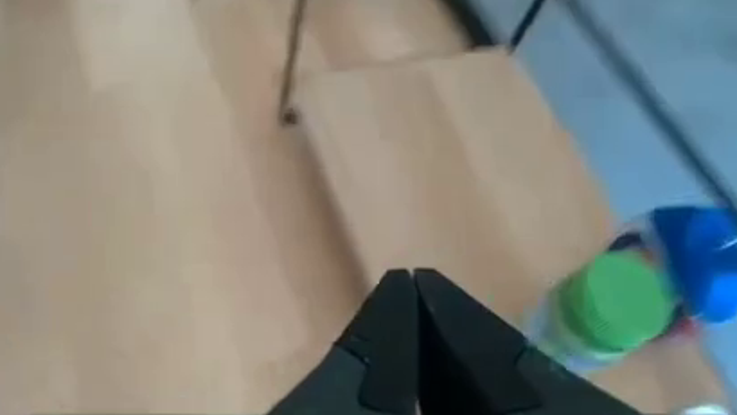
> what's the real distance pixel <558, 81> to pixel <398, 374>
Around 70.2 in.
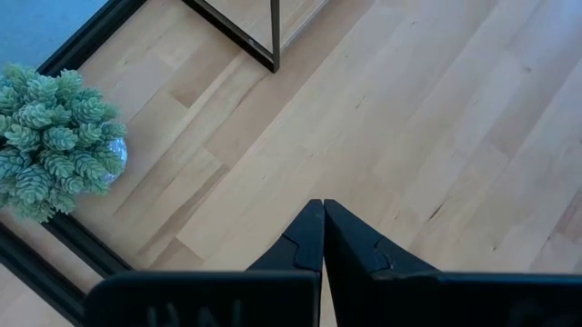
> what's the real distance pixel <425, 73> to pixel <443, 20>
Around 3.5 in.
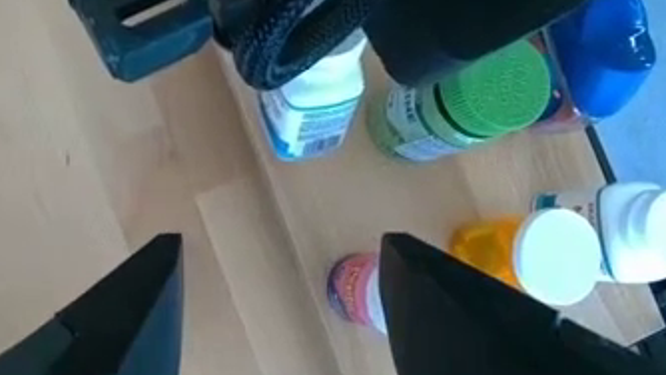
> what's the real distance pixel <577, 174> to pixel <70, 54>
Around 12.4 in.
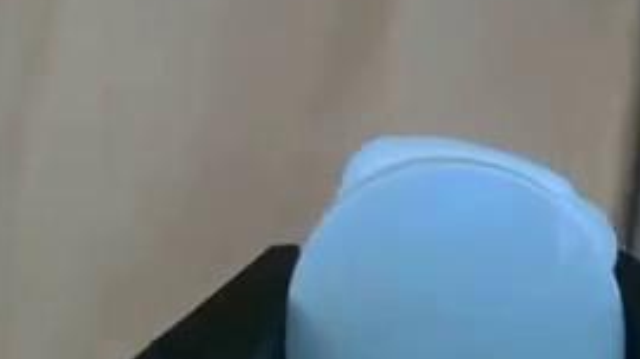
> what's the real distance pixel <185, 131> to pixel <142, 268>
Around 1.6 in.
